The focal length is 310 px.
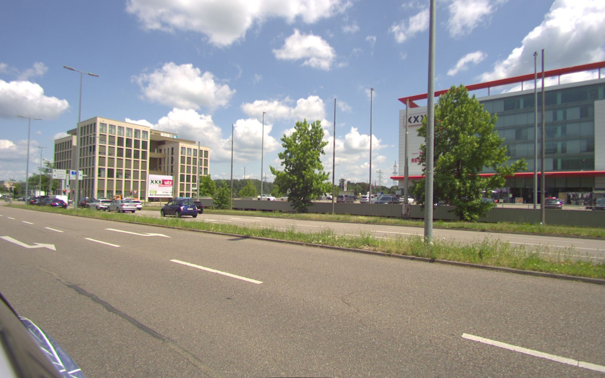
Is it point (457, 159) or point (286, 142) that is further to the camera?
point (286, 142)

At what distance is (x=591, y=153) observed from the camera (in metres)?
62.6

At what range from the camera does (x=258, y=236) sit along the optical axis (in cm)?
1073

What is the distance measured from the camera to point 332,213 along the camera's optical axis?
30985mm

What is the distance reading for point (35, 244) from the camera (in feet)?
32.3

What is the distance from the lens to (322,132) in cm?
3444

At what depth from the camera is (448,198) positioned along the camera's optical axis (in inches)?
1029

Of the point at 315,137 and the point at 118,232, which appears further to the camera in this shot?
the point at 315,137

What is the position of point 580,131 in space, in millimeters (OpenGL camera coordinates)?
(57436, 11177, -63804)

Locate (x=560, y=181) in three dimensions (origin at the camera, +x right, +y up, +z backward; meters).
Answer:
(54.59, 1.19, -65.41)

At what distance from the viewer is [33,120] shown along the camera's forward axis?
4384 centimetres

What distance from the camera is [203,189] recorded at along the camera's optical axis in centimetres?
7463

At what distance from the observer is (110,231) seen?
13.3 meters

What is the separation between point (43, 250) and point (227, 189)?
3671 cm

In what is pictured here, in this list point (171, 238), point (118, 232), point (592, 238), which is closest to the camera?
point (171, 238)

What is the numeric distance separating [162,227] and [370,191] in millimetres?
25433

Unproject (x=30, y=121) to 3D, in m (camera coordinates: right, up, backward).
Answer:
(-37.15, 9.02, -43.66)

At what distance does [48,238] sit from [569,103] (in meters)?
86.3

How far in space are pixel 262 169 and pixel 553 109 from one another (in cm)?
6425

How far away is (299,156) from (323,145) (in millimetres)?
3762

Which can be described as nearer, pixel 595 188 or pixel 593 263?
pixel 593 263

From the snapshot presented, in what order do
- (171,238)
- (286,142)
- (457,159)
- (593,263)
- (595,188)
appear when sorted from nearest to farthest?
(593,263) → (171,238) → (457,159) → (286,142) → (595,188)

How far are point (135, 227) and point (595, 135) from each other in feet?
271
